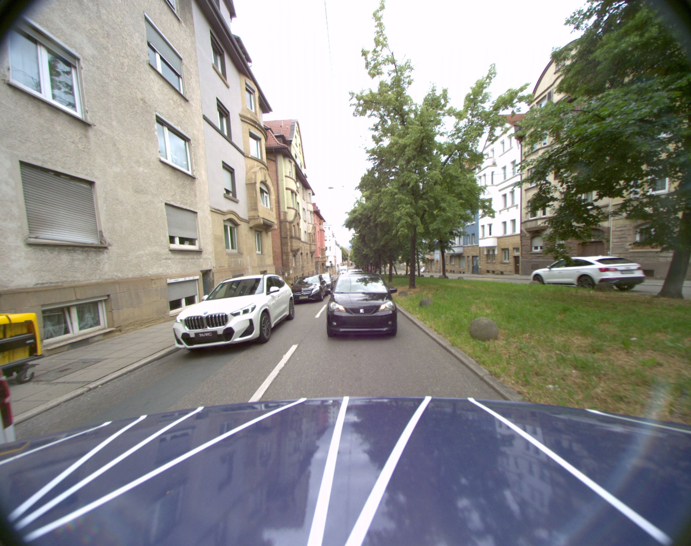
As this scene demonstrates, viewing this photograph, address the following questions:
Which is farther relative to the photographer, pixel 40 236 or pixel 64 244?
pixel 64 244

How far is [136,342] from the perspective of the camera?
6.57 meters

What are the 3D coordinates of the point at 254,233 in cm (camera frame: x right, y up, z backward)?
(-653, 298, -1728)

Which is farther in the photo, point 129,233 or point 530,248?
point 530,248

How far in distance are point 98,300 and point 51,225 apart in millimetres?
1989

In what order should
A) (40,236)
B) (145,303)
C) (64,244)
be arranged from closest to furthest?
(40,236)
(64,244)
(145,303)

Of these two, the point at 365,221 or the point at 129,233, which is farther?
the point at 365,221

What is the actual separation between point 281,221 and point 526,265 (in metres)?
26.0

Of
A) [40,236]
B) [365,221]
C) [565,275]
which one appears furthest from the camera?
[365,221]

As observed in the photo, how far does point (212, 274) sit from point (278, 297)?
20.4ft

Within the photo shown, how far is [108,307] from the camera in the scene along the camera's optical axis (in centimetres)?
658

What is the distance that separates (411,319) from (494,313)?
218cm

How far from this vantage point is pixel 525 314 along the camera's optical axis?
5800 mm

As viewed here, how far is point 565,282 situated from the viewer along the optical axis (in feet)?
39.9

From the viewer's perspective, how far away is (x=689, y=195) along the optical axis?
5.42 m

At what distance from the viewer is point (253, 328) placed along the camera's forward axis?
16.6ft

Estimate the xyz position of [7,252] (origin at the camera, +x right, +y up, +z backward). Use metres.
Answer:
(-6.65, 0.45, -4.75)

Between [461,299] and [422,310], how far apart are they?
181 cm

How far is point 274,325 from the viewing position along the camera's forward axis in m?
6.42

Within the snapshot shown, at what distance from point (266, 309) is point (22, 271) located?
485cm

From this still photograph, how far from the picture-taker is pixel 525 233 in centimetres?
2548

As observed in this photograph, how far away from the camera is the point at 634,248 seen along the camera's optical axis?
5744mm

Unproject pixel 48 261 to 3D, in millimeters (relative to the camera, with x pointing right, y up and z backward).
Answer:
(-6629, 303, -5396)
